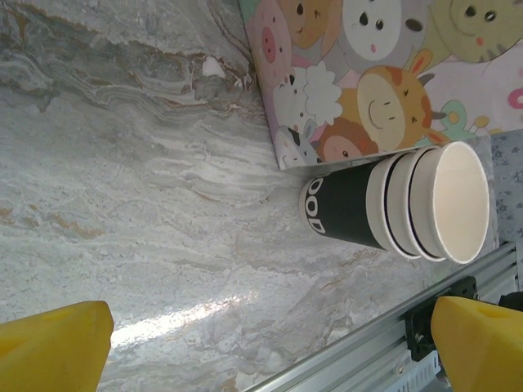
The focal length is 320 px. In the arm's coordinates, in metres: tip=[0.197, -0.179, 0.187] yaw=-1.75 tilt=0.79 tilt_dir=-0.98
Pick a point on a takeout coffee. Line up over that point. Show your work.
Takeout coffee: pixel (400, 200)
Going straight down, the gripper lands at: (131, 258)
Offset right in the image ≈ 0.148 m
Offset up in the image ≈ 0.041 m
Image right, in the arm's axes = (cos(yaw), sin(yaw)) = (cos(-1.75), sin(-1.75)) = (-0.178, -0.984)
Image up, in the arm's axes = (-sin(yaw), cos(yaw)) = (0.984, -0.178)
Move = offset right × image right + offset up × image up = 0.148 × (-0.178, -0.984) + 0.041 × (0.984, -0.178) = (0.014, -0.153) m
New position = tip + move = (0.197, -0.179) + (0.014, -0.153) = (0.211, -0.332) m
Distance to move = √(0.014² + (-0.153)²) = 0.154 m
Lined up before the move (within 0.02 m)? 0.154 ≥ 0.02, so no
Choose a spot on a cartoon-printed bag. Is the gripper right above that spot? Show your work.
Cartoon-printed bag: pixel (368, 73)
Going straight down, the gripper lands at: (131, 258)
Offset right in the image ≈ 0.111 m
Offset up in the image ≈ 0.121 m
Image right, in the arm's axes = (cos(yaw), sin(yaw)) = (cos(-1.75), sin(-1.75)) = (-0.178, -0.984)
Image up, in the arm's axes = (-sin(yaw), cos(yaw)) = (0.984, -0.178)
Move = offset right × image right + offset up × image up = 0.111 × (-0.178, -0.984) + 0.121 × (0.984, -0.178) = (0.099, -0.131) m
New position = tip + move = (0.197, -0.179) + (0.099, -0.131) = (0.296, -0.310) m
Distance to move = √(0.099² + (-0.131)²) = 0.164 m
Lined up (within 0.02 m)? 0.164 ≥ 0.02, so no
